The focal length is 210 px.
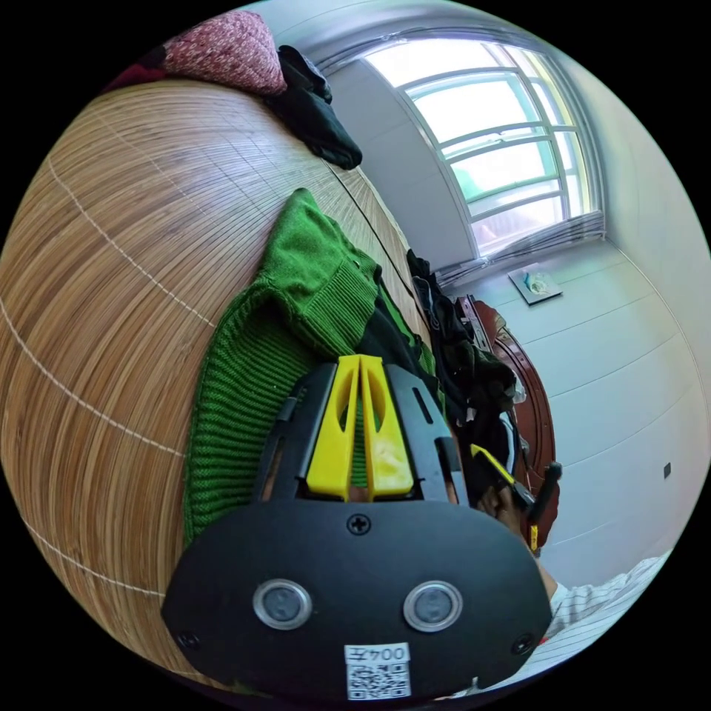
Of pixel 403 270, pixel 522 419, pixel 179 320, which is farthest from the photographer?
pixel 522 419

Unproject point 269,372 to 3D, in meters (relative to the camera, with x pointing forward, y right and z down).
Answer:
(0.159, -0.073, 0.008)

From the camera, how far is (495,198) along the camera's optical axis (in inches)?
82.98

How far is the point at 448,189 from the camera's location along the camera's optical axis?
81.55 inches

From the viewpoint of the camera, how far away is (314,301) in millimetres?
219

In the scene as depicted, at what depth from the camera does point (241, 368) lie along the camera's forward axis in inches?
5.47

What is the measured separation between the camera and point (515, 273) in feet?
8.794

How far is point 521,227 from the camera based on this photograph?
2353mm

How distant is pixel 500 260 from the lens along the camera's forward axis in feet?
8.910

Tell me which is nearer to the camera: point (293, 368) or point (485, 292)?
point (293, 368)

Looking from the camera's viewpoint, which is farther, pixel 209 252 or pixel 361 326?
pixel 361 326

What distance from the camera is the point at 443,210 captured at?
233.2 centimetres

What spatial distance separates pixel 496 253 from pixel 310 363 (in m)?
3.796

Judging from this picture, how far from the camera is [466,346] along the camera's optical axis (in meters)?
1.100

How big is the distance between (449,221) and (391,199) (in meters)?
0.913

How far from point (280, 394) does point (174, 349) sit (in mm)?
89

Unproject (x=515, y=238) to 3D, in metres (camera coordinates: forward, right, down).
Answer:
(2.482, 2.561, -2.058)

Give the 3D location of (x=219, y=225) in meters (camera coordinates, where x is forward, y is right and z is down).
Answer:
(0.154, -0.142, -0.139)

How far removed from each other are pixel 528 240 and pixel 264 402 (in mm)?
4052

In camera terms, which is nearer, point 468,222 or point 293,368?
point 293,368

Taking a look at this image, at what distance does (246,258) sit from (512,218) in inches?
155.02

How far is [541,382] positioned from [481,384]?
162.2cm

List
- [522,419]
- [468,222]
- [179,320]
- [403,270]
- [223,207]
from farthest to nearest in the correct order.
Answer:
[468,222], [522,419], [403,270], [223,207], [179,320]
